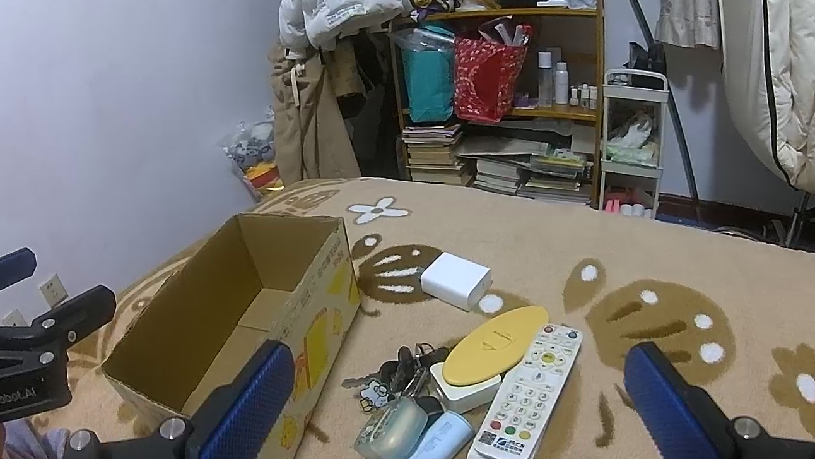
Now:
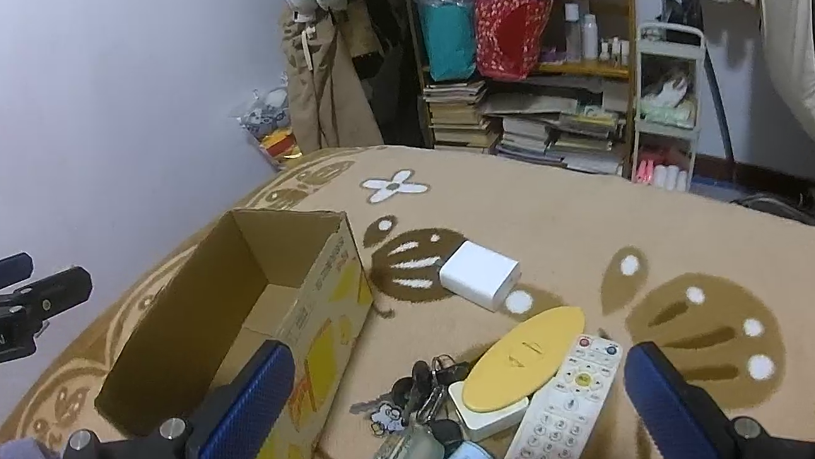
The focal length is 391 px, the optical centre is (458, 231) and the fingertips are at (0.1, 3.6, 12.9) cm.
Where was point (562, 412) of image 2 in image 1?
[530, 382]
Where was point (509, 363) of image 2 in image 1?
[483, 347]
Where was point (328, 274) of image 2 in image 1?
[327, 267]
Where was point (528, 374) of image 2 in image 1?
[500, 356]
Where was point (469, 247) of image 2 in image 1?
[446, 256]
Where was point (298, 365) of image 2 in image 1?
[297, 348]
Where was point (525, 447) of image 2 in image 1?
[499, 411]
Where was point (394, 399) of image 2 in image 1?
[382, 378]
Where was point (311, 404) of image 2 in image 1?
[306, 381]
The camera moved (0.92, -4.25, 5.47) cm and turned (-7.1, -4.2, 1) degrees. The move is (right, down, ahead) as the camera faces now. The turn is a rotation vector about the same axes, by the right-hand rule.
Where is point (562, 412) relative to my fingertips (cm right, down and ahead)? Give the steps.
Match in image 1: (530, 382)
Lens distortion: too large to triangulate
Depth ≈ 24.3 cm
Right of the camera ≈ 7.2 cm
Down from the camera ≈ 12.5 cm
From the fingertips = (right, down, depth) − fingertips = (7.2, 12.5, 24.3) − (0.1, 3.6, 12.9) = (7.1, 8.9, 11.4) cm
Between the fingers? no
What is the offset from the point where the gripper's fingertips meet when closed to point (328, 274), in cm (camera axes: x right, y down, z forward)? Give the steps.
Match in image 1: (327, 267)
Lens distortion: small
Corrected for the turn = (327, 267) rotated by (7.1, 4.2, -1) degrees = (359, 220)
Shift in y = 220 − 274 = -54 px
Pixels from centre = 220 − 231 = -11 px
Depth = (focal length × move down − pixels from centre × move ahead) / shift = (391 × (-4.25) − (-11) × 5.47) / (-54) = (-1661.75 − (-60.17)) / (-54) = -1601.58 / (-54) = 29.7 cm
Right of the camera ≈ -10.3 cm
Down from the camera ≈ 3.4 cm
From the fingertips = (right, down, depth) − fingertips = (-10.3, 3.4, 29.7) − (0.1, 3.6, 12.9) = (-10.4, -0.2, 16.8) cm
Between the fingers? no
